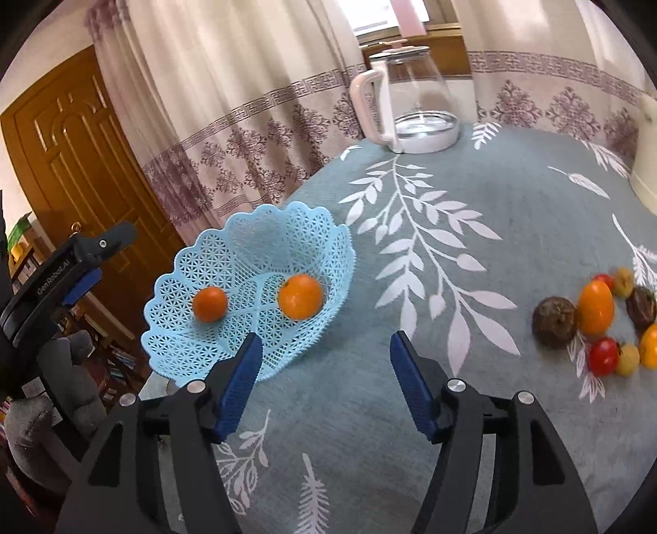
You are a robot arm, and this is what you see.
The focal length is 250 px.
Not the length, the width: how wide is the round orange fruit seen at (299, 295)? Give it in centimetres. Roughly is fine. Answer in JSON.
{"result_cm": 4}
